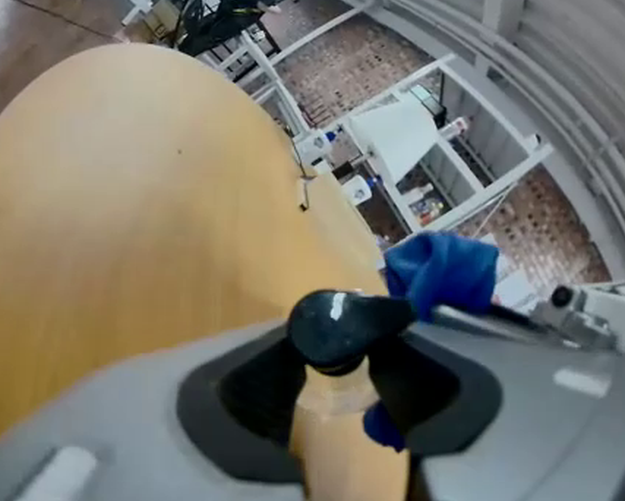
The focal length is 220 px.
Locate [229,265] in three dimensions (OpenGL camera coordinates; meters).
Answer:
(-0.072, -0.014, -0.187)

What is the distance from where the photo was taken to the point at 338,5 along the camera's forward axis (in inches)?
78.90

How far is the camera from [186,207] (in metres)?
0.170

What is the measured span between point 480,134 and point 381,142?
1381mm

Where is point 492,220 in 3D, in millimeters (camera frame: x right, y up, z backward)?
(1362, 177, -1364)

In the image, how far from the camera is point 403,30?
1.655 m

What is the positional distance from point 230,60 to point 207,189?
82.55 inches

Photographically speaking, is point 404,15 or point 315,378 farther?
point 404,15

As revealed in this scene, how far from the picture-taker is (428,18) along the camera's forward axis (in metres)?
1.298

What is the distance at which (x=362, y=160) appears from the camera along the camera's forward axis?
1.736 feet

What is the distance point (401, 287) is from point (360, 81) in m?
2.549

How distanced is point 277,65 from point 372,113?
298.5 centimetres

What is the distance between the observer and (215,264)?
0.174 meters

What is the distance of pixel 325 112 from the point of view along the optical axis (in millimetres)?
2004

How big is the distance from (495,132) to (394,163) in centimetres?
121.6

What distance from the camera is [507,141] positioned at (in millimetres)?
939

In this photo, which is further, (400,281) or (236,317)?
(236,317)

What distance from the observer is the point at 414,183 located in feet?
5.328

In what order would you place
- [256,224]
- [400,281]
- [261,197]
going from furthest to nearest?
[261,197]
[256,224]
[400,281]

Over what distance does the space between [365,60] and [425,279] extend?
110.22 inches

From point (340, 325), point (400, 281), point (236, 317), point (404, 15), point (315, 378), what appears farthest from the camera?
point (404, 15)

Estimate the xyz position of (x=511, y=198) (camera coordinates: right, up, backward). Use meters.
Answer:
(1.541, 0.339, -1.297)

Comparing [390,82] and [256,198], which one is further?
[390,82]
